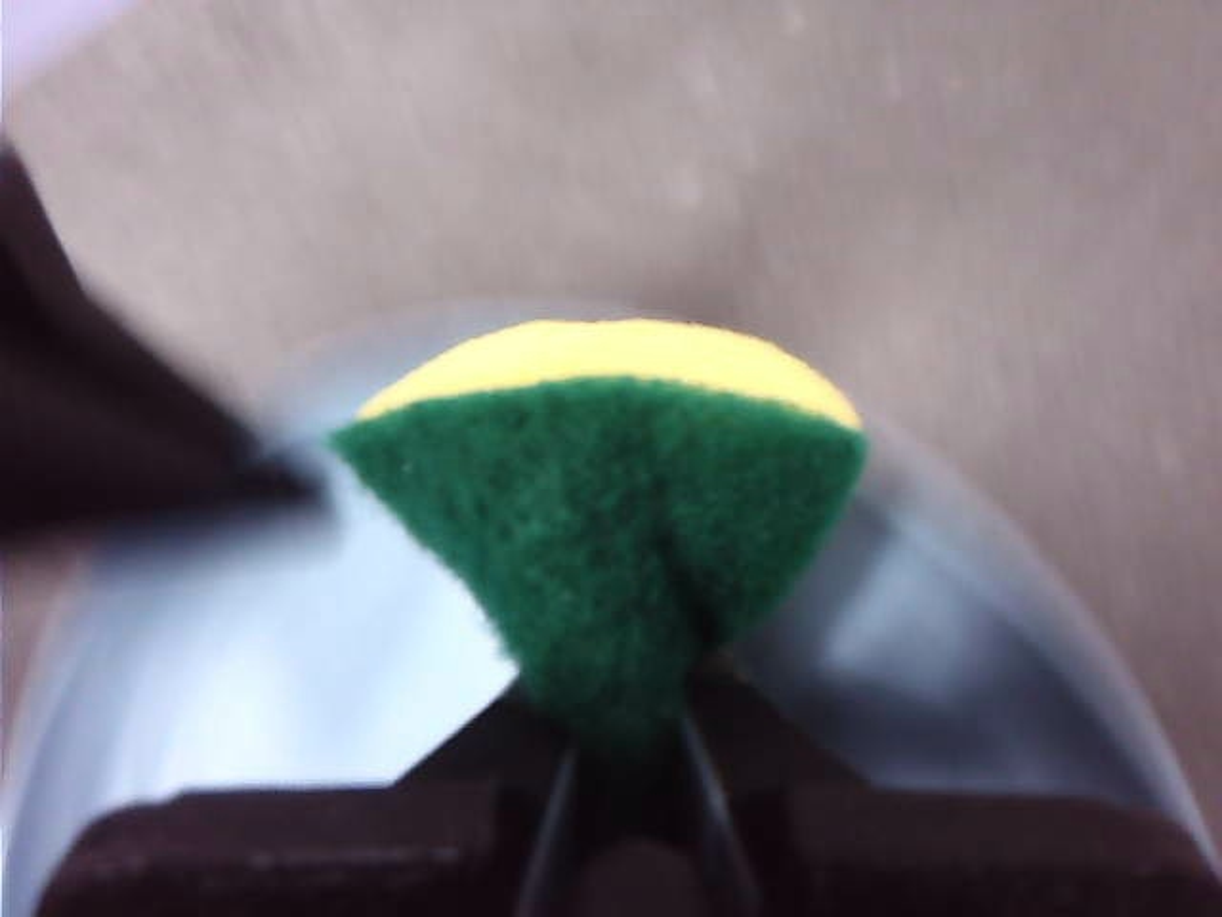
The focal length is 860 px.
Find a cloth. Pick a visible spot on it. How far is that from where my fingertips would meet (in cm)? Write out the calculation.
Where the fingertips would meet: at (625, 621), depth ≈ 13.4 cm
Cloth: at (611, 526), depth ≈ 8.7 cm
Ahead = object depth - fingertip depth = 8.7 - 13.4 = -4.7 cm
Right of the fingertips ≈ -0.1 cm
Down from the fingertips ≈ -1.9 cm
Distance = √(ahead² + right² + down²) = √((-4.7)² + (-0.1)² + (-1.9)²) = 5.1 cm
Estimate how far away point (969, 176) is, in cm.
41.2
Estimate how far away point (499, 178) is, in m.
0.458
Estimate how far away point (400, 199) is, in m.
0.461
